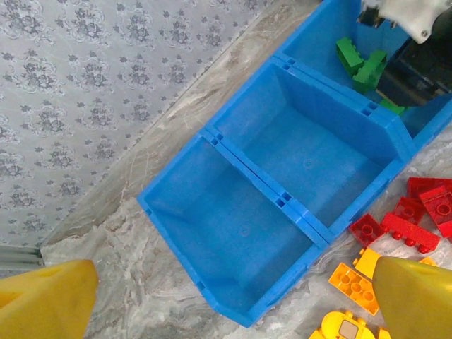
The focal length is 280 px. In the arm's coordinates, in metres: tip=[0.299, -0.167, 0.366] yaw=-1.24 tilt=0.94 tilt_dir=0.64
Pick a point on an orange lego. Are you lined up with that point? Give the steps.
Orange lego: at (349, 282)
Spot straight below the gripper: (329, 290)
Offset right in the picture ~ 0.028 m
Offset up in the picture ~ 0.010 m
Picture right, in the arm's axes = (cos(yaw), sin(yaw)) = (cos(-1.24), sin(-1.24)) = (0.325, -0.946)
Picture up, in the arm's axes = (-sin(yaw), cos(yaw)) = (0.946, 0.325)
Move = offset right * picture right + offset up * picture up = 0.028 * (0.325, -0.946) + 0.010 * (0.946, 0.325) = (0.019, -0.023) m
New position = tip + move = (0.299, -0.167) + (0.019, -0.023) = (0.318, -0.190) m
Distance to move = sqrt(0.019**2 + (-0.023)**2) = 0.030 m
Lined up (within 0.02 m)? 0.030 >= 0.02, so no
